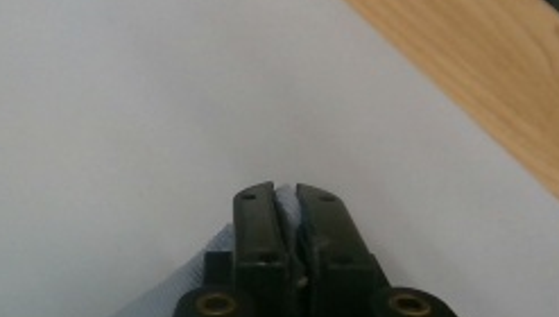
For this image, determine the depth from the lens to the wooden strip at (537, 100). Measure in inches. ~9.2 inches
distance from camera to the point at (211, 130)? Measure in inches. ~7.1 inches
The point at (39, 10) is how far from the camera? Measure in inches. ~7.5 inches
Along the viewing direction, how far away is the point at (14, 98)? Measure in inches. ~6.8 inches
